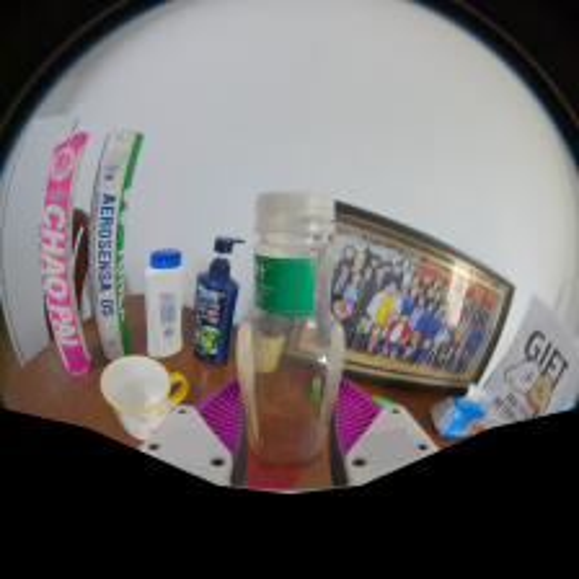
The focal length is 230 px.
1. Find a plain pale wall and give the pixel.
(x=337, y=104)
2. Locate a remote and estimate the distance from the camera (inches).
I can't see the remote here.
3. Estimate how far the small cream cup at (x=138, y=394) lies from point (x=241, y=246) in the physical scene. Use inches. Answer in a sentence.
My estimate is 15 in.
4. Kindly provide the distance between point (x=448, y=357) and point (x=244, y=290). Use inches. Answer in a sentence.
My estimate is 22 in.
5. For this photo, is point (x=104, y=236) or point (x=218, y=283) closer to the camera? Tell me briefly.
Closer: point (x=104, y=236)
6. Could you estimate how far the framed group photograph is from the camera, in inches? Tell me briefly.
17 in.
